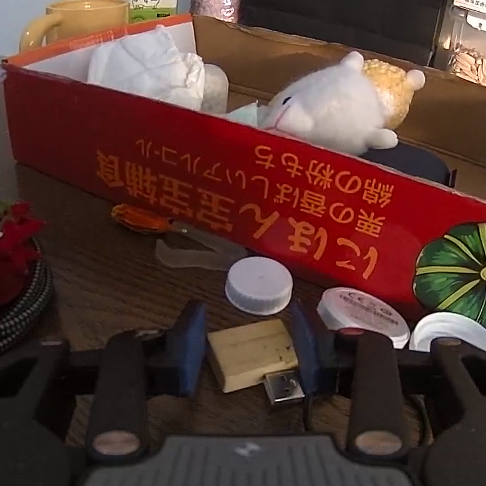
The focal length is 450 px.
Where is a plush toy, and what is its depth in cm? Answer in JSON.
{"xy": [332, 109], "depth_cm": 20.4}
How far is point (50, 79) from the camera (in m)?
0.218
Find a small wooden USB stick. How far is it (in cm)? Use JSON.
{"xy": [256, 354], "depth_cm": 15.8}
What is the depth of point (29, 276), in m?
0.173
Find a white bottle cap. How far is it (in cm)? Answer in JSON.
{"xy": [259, 284], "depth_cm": 19.3}
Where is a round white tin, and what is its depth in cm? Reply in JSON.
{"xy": [363, 315], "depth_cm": 16.8}
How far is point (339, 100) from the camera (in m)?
0.204
